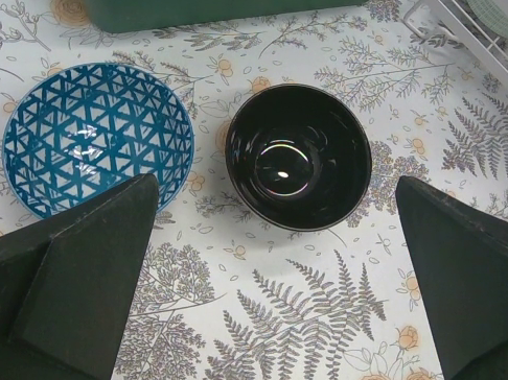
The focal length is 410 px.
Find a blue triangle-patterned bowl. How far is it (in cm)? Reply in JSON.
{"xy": [96, 137], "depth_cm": 31.2}
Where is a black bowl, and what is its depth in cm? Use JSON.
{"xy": [298, 155], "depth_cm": 34.9}
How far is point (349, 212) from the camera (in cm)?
29.7
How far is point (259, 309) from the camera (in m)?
0.317
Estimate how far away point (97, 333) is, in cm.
10.4
